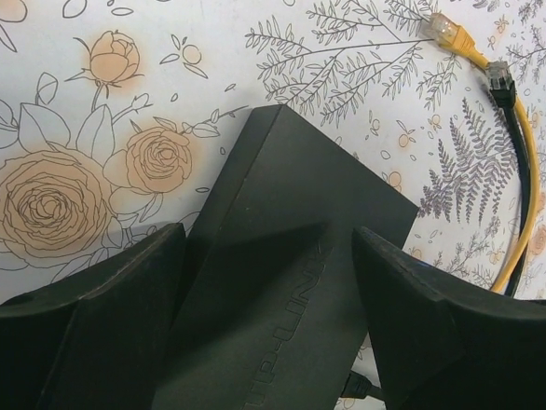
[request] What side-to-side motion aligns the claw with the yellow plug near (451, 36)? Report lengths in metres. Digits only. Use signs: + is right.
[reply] 0.113
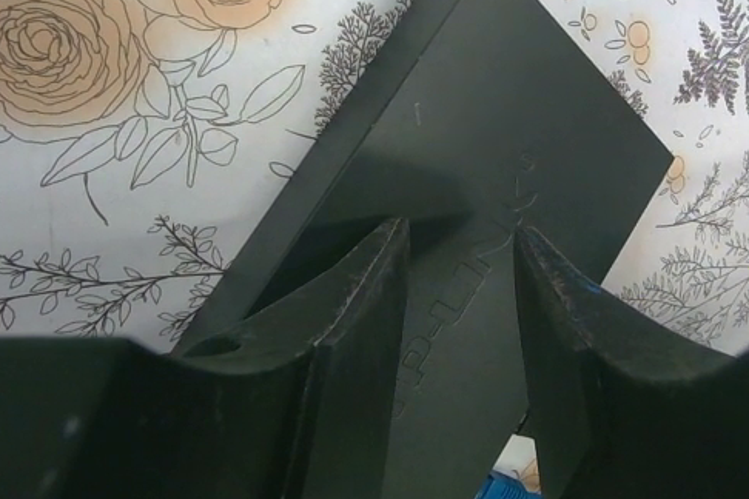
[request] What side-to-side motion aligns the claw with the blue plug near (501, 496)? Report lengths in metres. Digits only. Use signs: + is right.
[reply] 0.014
